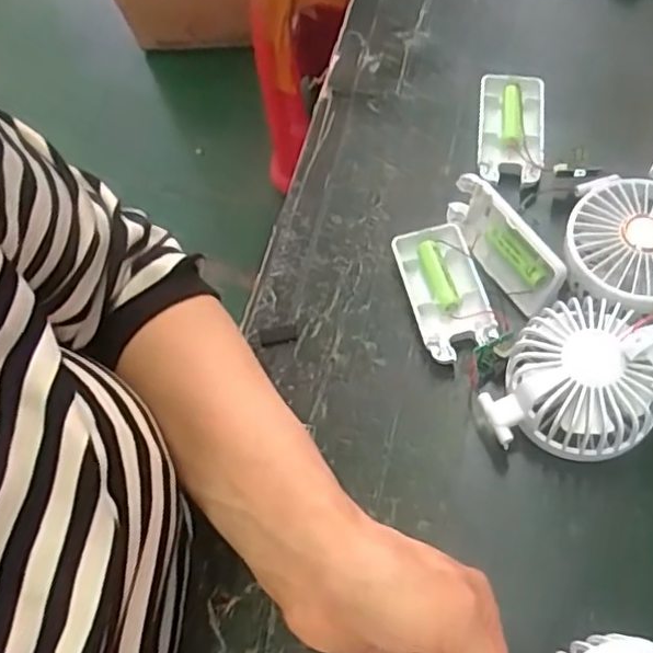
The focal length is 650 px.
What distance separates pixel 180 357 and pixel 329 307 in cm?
12.1

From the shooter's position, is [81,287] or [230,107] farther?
[230,107]

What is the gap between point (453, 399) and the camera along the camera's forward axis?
1.207 ft

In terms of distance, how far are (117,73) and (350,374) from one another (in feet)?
5.54

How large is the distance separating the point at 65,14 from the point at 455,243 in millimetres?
1765

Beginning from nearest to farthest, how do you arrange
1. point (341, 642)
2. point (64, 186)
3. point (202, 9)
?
1. point (341, 642)
2. point (64, 186)
3. point (202, 9)

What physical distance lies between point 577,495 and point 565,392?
60 millimetres

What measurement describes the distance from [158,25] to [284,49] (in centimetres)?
70.3

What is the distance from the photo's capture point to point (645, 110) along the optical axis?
1.539ft

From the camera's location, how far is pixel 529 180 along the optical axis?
0.43m

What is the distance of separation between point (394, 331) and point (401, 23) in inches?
11.03

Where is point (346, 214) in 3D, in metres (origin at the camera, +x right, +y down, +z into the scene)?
(0.018, -0.074, 0.453)

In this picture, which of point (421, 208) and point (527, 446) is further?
point (421, 208)

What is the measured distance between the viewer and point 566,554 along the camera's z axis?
0.31m

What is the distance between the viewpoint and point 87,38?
1867 mm

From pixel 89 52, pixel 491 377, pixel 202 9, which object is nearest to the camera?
pixel 491 377

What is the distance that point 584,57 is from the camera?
1.651 feet

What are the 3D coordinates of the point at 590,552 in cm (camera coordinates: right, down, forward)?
(13.7, 11.8, 30.9)

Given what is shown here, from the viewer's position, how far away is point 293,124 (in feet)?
4.21

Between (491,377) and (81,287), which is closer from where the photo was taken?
(81,287)

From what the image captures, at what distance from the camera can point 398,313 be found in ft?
1.33

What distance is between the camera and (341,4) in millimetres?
1027

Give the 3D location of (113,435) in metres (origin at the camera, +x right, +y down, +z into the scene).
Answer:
(-0.075, 0.042, 0.261)
